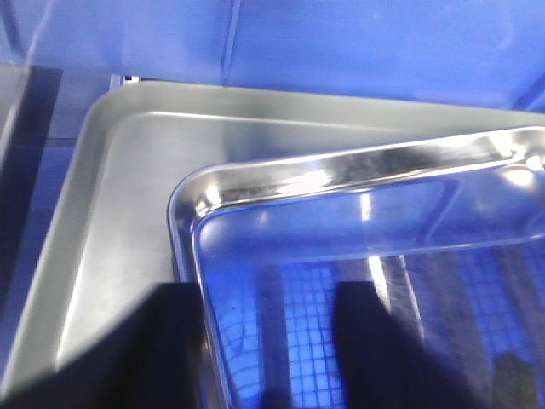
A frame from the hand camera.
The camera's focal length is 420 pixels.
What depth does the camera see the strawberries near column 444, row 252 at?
strawberries not found

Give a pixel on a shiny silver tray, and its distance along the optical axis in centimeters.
column 357, row 170, 25.5 cm

